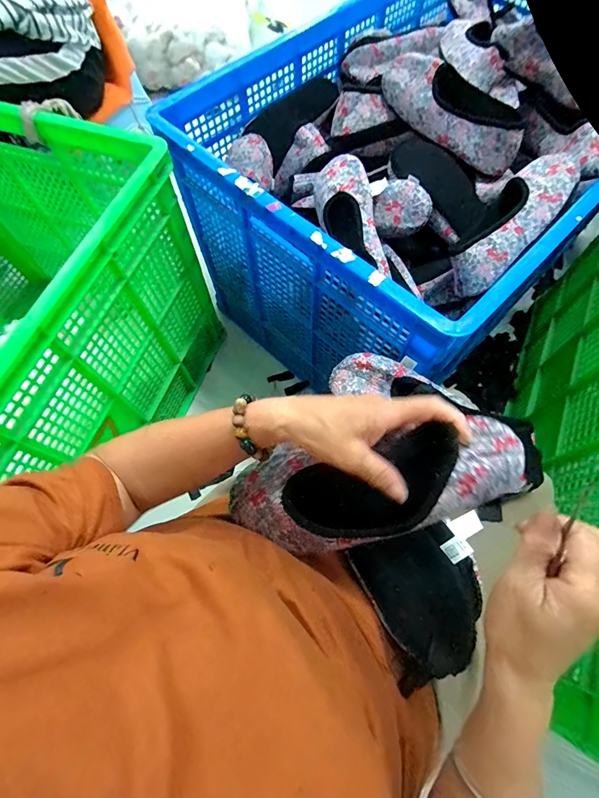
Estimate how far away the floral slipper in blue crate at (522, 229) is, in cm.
59.0
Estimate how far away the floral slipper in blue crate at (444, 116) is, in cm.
65.1
